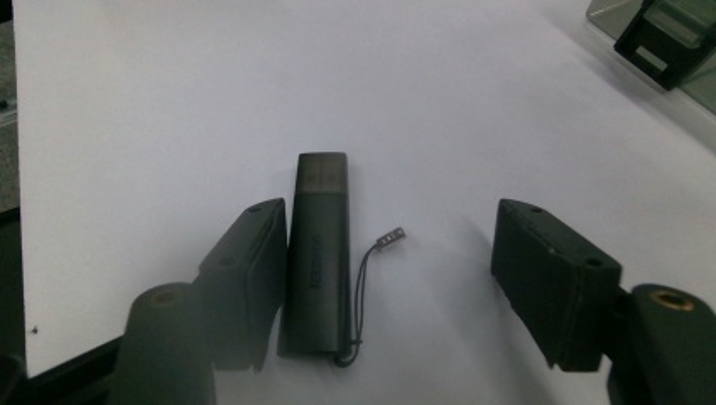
Q1. Where in the image can you see a dark flat stick?
A1. (316, 253)

